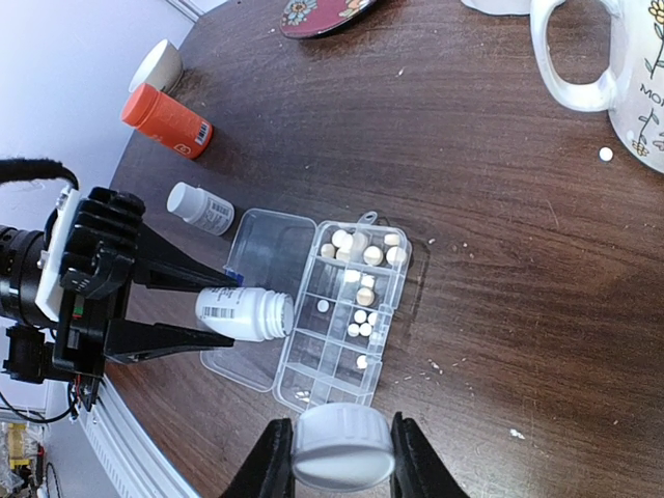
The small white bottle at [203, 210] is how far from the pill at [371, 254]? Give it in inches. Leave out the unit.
6.4
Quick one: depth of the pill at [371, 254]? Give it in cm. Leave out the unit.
22.5
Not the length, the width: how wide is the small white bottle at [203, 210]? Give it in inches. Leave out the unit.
1.3
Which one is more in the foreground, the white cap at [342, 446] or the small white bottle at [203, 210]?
white cap
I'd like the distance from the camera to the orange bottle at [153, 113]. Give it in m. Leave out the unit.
0.332
